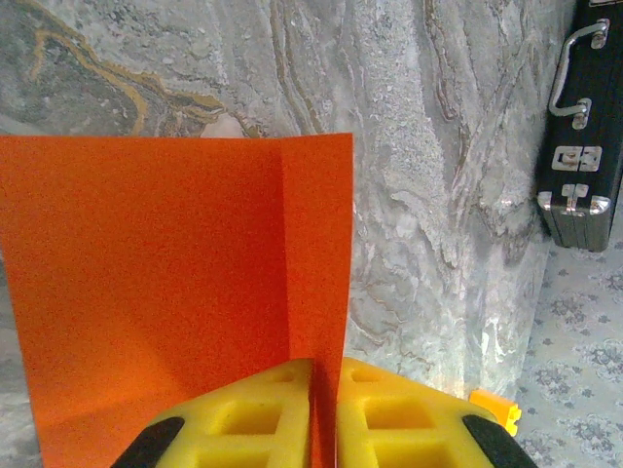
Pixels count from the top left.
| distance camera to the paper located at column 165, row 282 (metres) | 0.115 |
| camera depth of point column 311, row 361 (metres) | 0.086 |
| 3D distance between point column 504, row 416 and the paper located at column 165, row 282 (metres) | 0.368 |
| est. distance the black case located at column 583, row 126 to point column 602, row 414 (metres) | 0.436 |
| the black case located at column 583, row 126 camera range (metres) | 0.398 |
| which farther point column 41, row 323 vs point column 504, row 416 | point column 504, row 416 |
